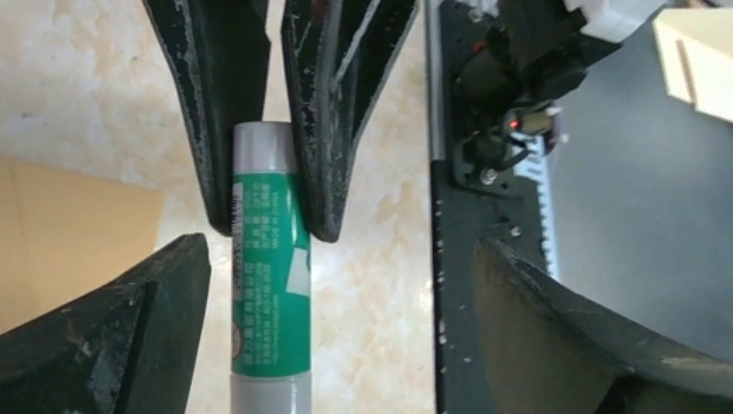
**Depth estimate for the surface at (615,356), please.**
79 millimetres

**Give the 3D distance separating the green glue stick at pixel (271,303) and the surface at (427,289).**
346 millimetres

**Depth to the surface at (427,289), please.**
477 millimetres

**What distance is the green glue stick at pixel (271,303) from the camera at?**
140 millimetres

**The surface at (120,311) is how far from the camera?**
94 millimetres

